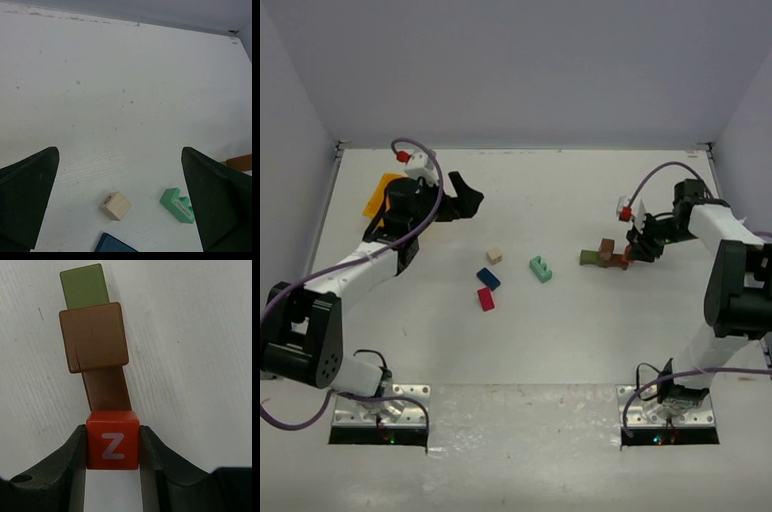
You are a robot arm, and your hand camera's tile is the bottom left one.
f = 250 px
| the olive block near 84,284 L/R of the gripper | left |
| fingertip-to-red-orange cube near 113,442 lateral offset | left: 0.001 meters |
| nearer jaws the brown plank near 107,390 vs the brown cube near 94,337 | the brown plank |
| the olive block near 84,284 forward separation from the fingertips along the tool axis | 0.084 meters |
